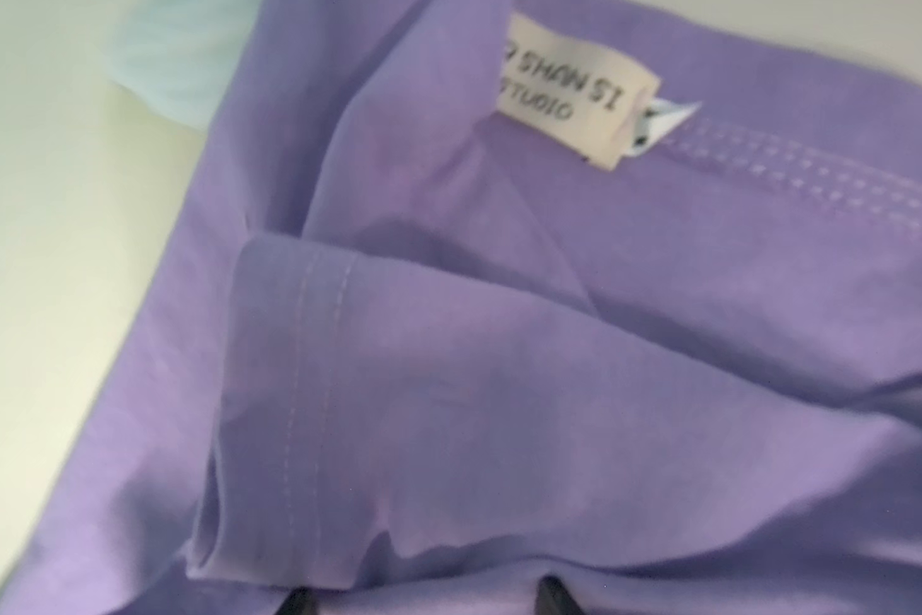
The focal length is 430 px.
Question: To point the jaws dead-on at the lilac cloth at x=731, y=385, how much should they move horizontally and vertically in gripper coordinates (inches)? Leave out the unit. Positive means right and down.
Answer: (2.4, -1.8)

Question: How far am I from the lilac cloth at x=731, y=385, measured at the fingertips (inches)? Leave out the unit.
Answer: 3.0

